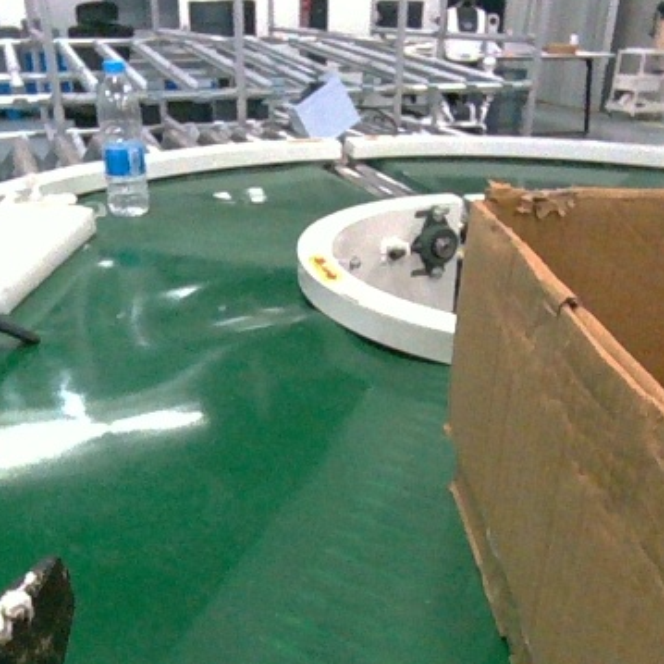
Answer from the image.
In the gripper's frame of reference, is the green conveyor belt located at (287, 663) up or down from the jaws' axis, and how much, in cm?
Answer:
23.9 cm down
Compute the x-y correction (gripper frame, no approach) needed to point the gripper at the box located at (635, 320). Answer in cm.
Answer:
18.7 cm right and 11.5 cm down
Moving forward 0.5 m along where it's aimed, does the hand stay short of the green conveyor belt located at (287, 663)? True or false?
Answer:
False
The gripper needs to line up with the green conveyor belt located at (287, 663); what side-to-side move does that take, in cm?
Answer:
2.5 cm left
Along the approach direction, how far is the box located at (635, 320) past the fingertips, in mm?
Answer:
350 mm
